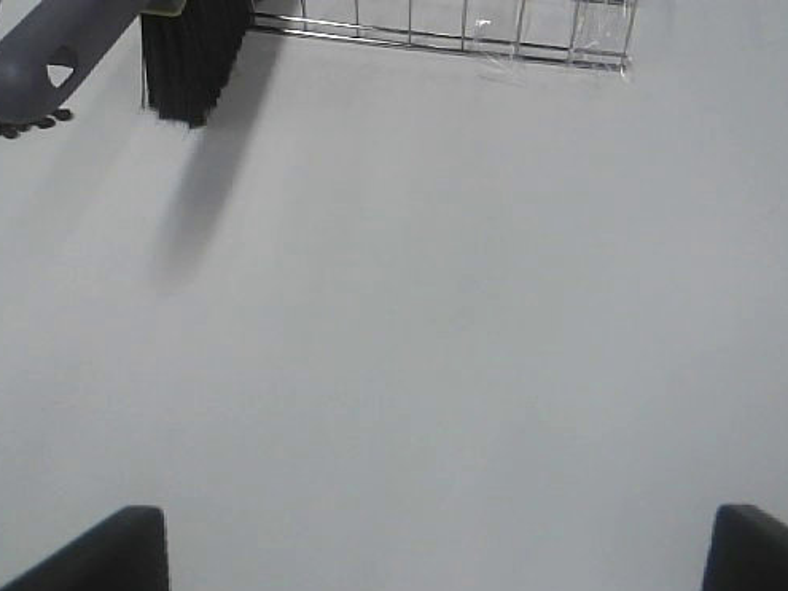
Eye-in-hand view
Robot, how far forward along the gripper's pointing direction is the brush handle from your fingertips? Reply in plain English.
Answer: The brush handle is 10.7 in ahead.
Shift needed to aim at the brush handle, excluding any forward motion? Reply in plain English.
Answer: That's 6.0 in left and 3.1 in up.
